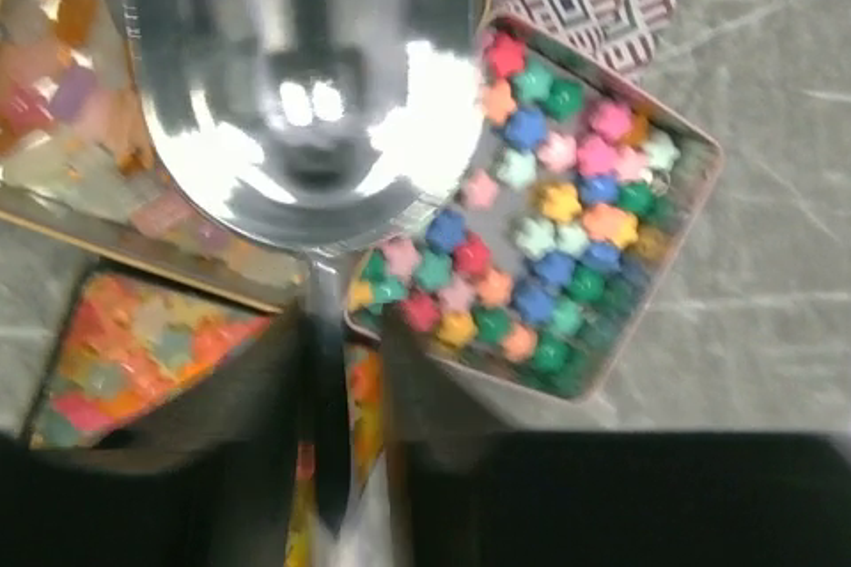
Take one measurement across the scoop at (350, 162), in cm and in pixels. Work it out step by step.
Physical size ≈ 5.4 cm
Edges: (171, 173), (470, 155)
Size in the image = √((470 - 171)² + (173 - 155)²) = 300 px
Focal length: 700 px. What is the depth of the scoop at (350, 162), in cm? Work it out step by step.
Depth = focal length × physical size / size in the image = 700 × 5.4 / 300 = 12.6 cm
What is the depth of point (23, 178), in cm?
31.3
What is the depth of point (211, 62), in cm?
12.6
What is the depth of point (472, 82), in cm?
12.8
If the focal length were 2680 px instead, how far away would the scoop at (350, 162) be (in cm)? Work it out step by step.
Depth = focal length × physical size / size in the image = 2680 × 5.4 / 300 = 48.2 cm
